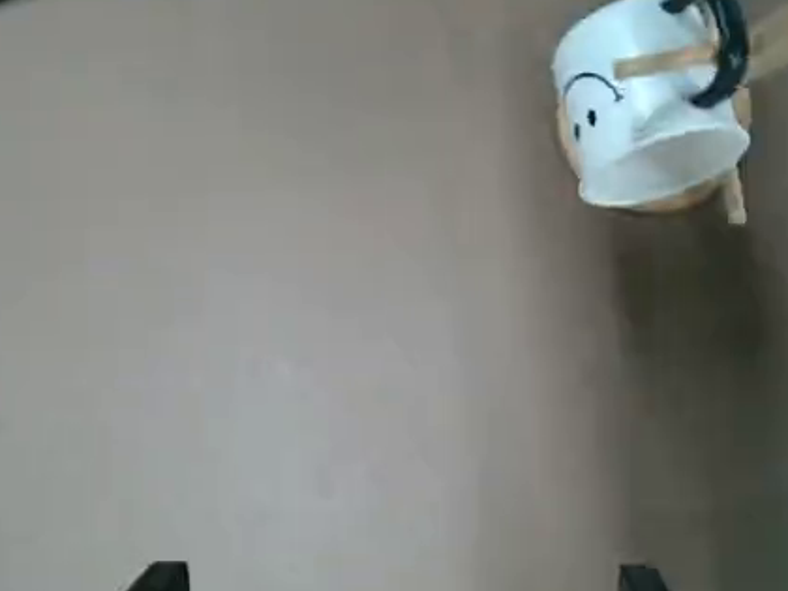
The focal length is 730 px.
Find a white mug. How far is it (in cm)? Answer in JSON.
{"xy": [642, 145], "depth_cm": 38.0}
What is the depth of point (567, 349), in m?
0.605
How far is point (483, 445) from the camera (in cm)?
61.5
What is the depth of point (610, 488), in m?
0.621
